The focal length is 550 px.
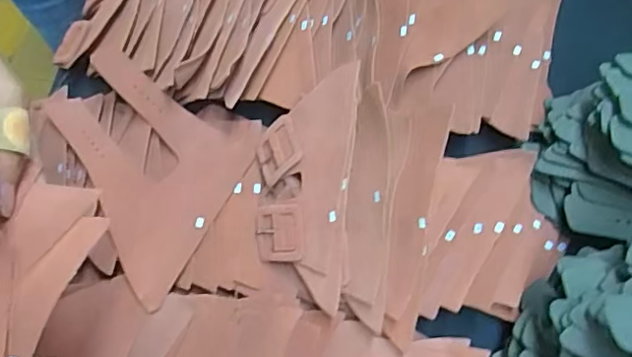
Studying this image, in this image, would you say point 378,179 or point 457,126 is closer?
point 378,179

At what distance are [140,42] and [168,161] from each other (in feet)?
0.35

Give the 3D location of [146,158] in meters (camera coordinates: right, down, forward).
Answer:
(-0.145, -0.017, 0.472)

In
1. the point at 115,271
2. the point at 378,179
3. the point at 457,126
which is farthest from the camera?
the point at 457,126

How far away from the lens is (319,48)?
486 millimetres

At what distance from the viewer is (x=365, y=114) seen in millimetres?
400

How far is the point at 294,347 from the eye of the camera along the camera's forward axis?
0.43 m

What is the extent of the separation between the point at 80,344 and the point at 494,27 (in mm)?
437

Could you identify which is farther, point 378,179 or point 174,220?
point 174,220

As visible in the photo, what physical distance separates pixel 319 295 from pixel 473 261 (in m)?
0.13

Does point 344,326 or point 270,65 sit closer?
point 344,326

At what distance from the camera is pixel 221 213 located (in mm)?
474

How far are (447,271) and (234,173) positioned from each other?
0.20 metres

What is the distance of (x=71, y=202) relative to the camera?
0.947 ft

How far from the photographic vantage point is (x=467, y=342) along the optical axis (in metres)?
0.45

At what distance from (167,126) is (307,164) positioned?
13.3 cm

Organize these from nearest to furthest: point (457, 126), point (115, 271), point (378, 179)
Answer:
point (378, 179) < point (115, 271) < point (457, 126)

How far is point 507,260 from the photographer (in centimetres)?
45.5

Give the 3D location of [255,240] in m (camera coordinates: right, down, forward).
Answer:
(-0.052, 0.053, 0.474)

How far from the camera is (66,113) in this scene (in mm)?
478

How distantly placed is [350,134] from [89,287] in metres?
0.24

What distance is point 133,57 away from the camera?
47.9 cm

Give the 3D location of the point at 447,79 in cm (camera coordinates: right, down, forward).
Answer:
(11.3, -8.5, 48.2)
